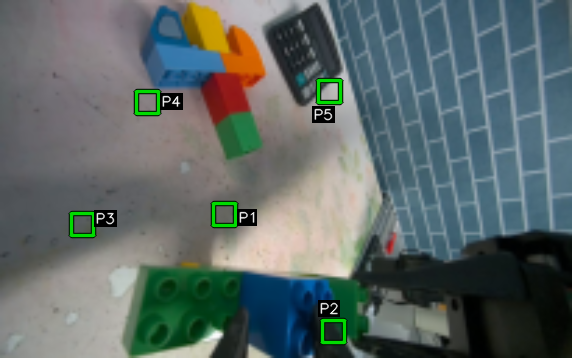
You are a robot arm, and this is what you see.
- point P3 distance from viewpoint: 5.5 inches.
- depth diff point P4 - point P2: 4.2 inches.
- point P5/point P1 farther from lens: Point P5.
